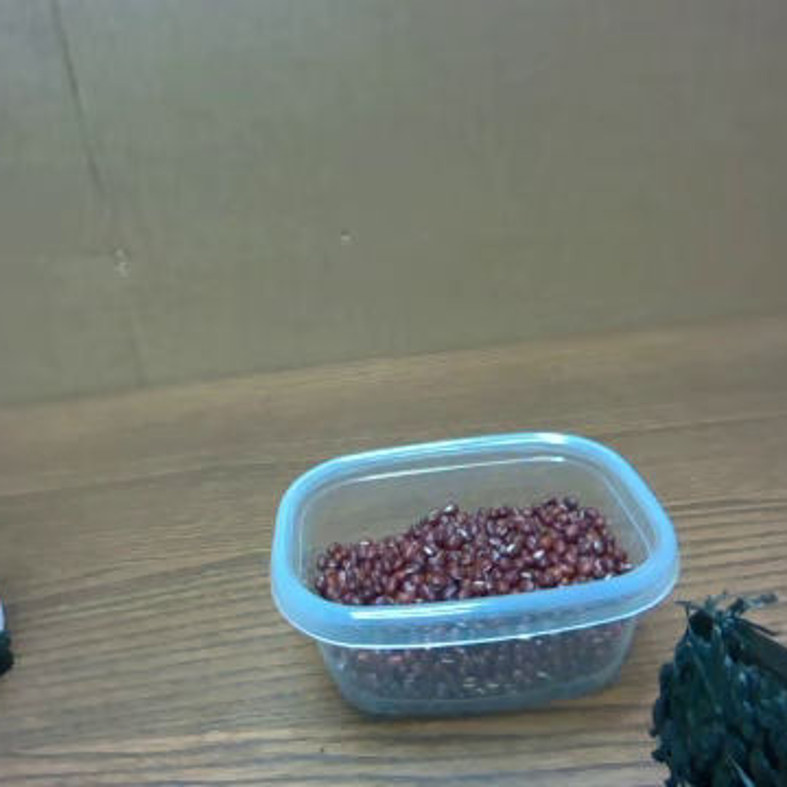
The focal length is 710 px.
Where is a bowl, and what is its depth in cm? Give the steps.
Pixel: (484, 654)
Endpoints: (274, 595), (677, 555)
Span in the image = sqrt((677 - 274)^2 + (595 - 555)^2) = 405 px
Physical span: about 15.0 cm
Depth = focal length * physical span / span in the image = 710 * 15.0 / 405 = 26.3 cm
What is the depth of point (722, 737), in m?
0.084
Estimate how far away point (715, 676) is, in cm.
8.6
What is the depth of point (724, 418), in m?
0.471
